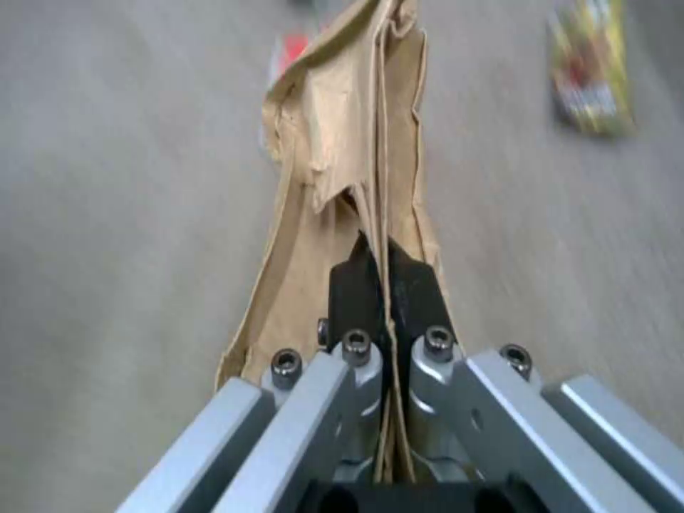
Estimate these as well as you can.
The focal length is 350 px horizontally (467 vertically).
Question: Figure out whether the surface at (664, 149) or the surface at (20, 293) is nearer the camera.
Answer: the surface at (20, 293)

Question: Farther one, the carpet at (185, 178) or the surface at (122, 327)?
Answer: The carpet at (185, 178) is farther.

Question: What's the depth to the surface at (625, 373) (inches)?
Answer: Depth: 9.6 in.

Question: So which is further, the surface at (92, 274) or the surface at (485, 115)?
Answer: That would be the surface at (485, 115).

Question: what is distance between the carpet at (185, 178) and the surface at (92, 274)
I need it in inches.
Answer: That's roughly 4.1 in.

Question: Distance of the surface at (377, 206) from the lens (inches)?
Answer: Roughly 4.9 in from the viewpoint.

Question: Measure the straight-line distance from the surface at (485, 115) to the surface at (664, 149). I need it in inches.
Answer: roughly 6.7 in

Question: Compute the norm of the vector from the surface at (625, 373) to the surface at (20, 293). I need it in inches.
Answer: Straight line: 18.9 in.

